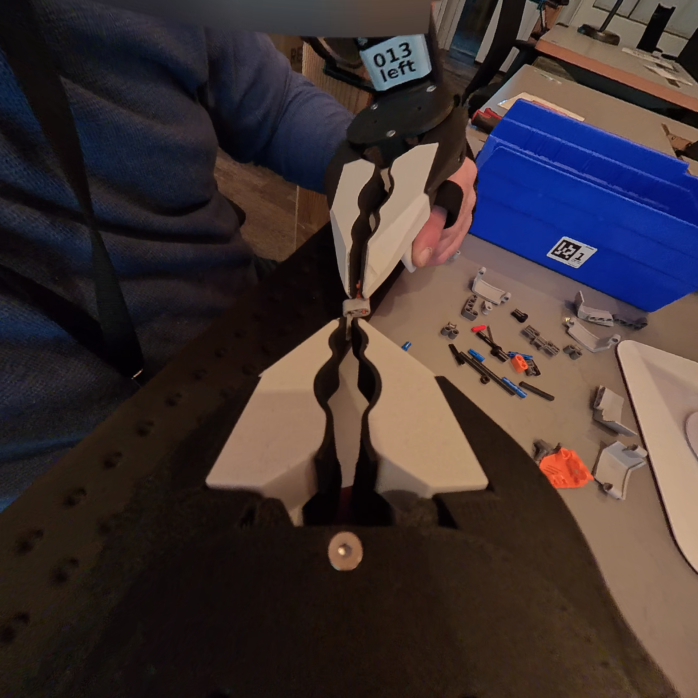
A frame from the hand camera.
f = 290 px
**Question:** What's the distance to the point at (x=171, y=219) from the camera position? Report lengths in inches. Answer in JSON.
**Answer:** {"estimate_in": 8.6}

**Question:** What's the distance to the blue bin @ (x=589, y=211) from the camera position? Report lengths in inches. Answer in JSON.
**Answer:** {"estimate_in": 12.3}

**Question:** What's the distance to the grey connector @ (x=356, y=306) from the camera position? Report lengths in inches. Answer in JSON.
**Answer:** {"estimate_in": 6.3}

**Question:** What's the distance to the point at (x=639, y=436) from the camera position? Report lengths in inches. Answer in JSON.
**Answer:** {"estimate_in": 10.4}

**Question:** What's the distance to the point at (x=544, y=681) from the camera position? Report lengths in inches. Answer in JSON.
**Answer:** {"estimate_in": 1.5}

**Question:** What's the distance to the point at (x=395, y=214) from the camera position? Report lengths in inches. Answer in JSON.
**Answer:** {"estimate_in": 6.3}

